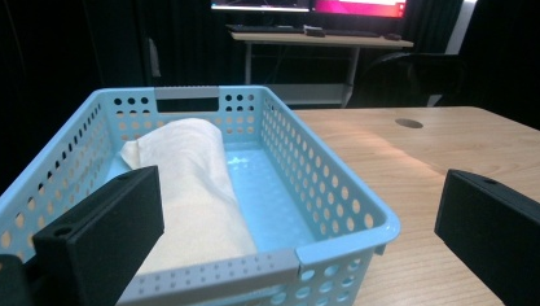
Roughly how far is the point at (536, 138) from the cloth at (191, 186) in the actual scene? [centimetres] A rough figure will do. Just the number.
61
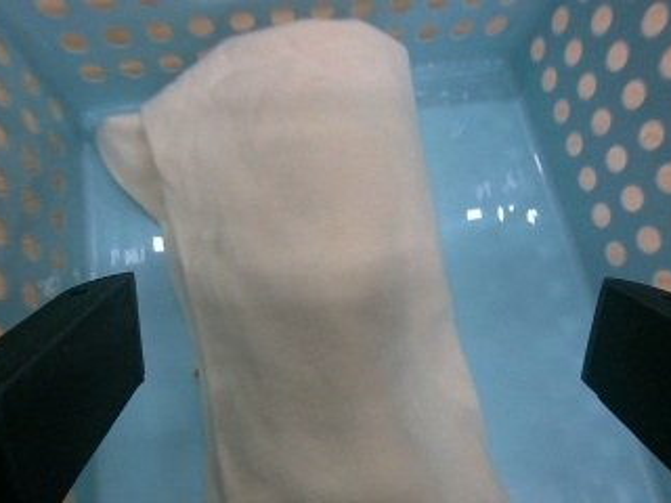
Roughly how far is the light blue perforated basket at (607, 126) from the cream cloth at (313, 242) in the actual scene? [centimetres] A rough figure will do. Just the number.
11
